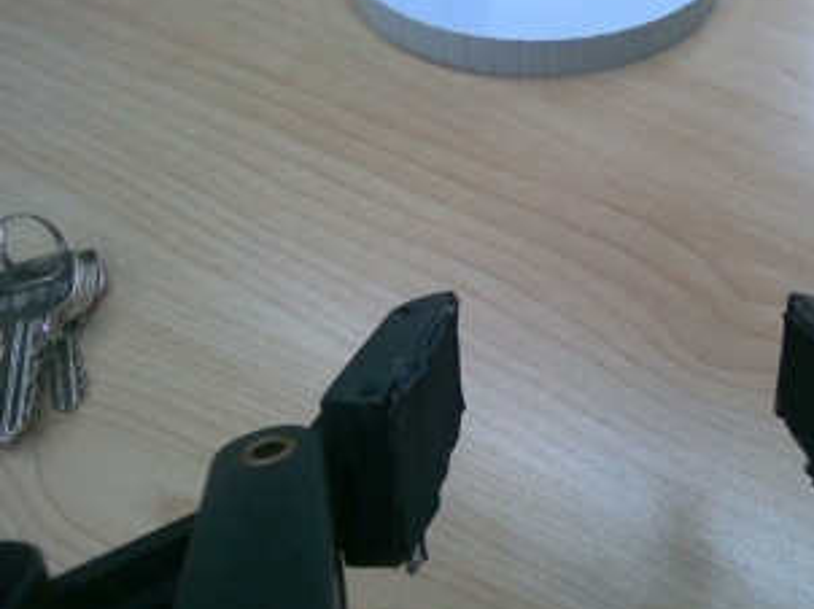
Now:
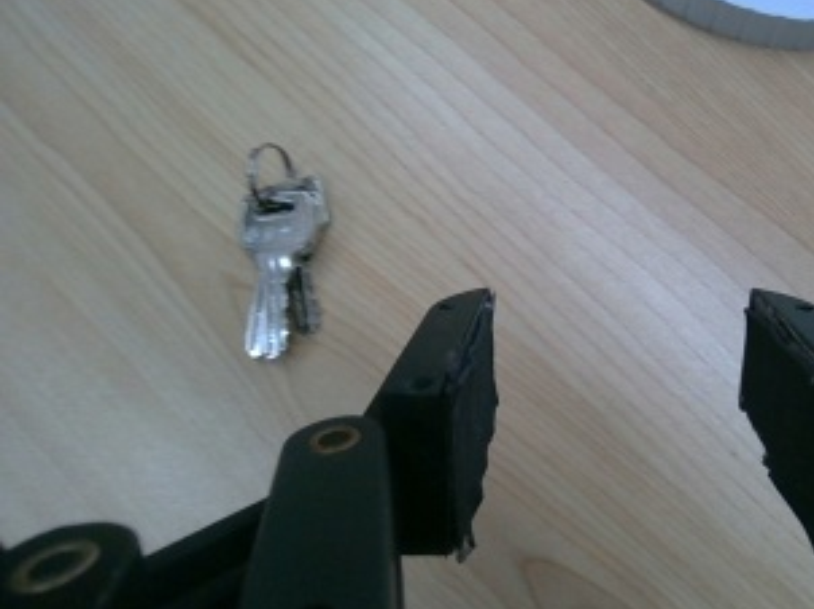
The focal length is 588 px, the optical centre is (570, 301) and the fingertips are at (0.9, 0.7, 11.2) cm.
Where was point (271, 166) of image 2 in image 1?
[32, 236]
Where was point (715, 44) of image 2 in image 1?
[502, 82]
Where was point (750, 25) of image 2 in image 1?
[524, 57]
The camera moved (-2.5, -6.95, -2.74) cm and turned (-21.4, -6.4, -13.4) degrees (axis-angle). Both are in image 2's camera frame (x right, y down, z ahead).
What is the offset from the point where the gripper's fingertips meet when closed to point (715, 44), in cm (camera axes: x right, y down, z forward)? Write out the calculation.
Match in image 1: (502, 82)
Lens distortion: small
With the camera's turn undone = (502, 82) rotated by (21.4, 6.4, 13.4) degrees = (656, -227)
Disparity in y = -227 - 44 = -271 px
Pixels from centre = -227 - 301 = -528 px
Depth = (focal length * move down - pixels from centre * move ahead) / disparity = (588 * (-6.95) - (-528) * (-2.74)) / (-271) = (-4086.6 - 1446.72) / (-271) = -5533.32 / (-271) = 20.4 cm
Right of the camera = (x - centre x) * depth / focal length = (715 - 570) * 20.4 / 588 = 5.0 cm
Down from the camera = (y - centre y) * depth / focal length = (44 - 301) * 20.4 / 588 = -8.9 cm
Offset = (right, down, depth) - fingertips = (5.0, -8.9, 20.4) - (0.9, 0.7, 11.2) = (4.1, -9.6, 9.2) cm
Would closing now pinch that exact spot? no
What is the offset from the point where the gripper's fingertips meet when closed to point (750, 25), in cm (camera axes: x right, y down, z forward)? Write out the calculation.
Match in image 1: (524, 57)
Lens distortion: small
With the camera's turn undone = (524, 57) rotated by (21.4, 6.4, 13.4) degrees = (692, -262)
Disparity in y = -262 - 25 = -287 px
Pixels from centre = -262 - 301 = -563 px
Depth = (focal length * move down - pixels from centre * move ahead) / disparity = (588 * (-6.95) - (-563) * (-2.74)) / (-287) = (-4086.6 - 1542.62) / (-287) = -5629.22 / (-287) = 19.6 cm
Right of the camera = (x - centre x) * depth / focal length = (750 - 570) * 19.6 / 588 = 6.0 cm
Down from the camera = (y - centre y) * depth / focal length = (25 - 301) * 19.6 / 588 = -9.2 cm
Offset = (right, down, depth) - fingertips = (6.0, -9.2, 19.6) - (0.9, 0.7, 11.2) = (5.1, -9.9, 8.4) cm
Would closing now pinch that exact spot? no
